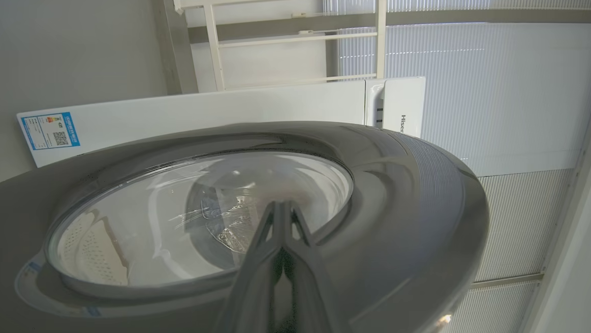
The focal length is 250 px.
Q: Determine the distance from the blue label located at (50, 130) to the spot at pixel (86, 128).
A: Roughly 79 millimetres.
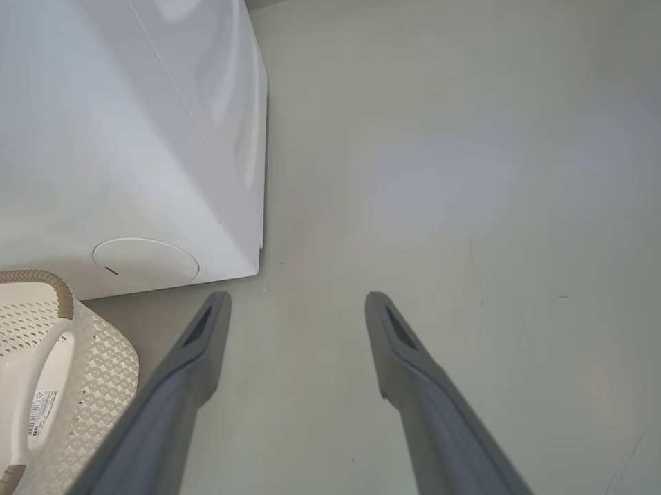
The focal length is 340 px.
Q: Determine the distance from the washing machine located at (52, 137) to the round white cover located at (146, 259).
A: Roughly 160 millimetres.
